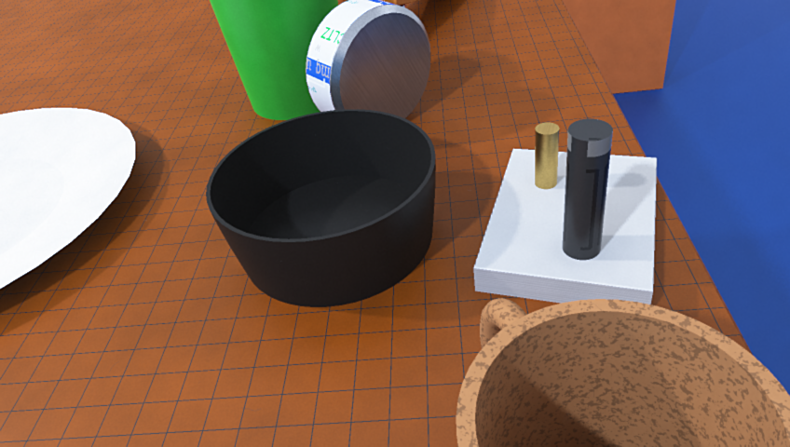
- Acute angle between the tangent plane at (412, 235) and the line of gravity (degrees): 7
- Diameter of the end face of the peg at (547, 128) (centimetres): 1.2
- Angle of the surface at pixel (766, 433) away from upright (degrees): 0
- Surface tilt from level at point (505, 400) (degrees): 89
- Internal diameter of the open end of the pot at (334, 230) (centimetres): 11.3
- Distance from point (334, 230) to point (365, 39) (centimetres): 12.3
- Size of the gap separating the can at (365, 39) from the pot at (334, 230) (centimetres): 2.5
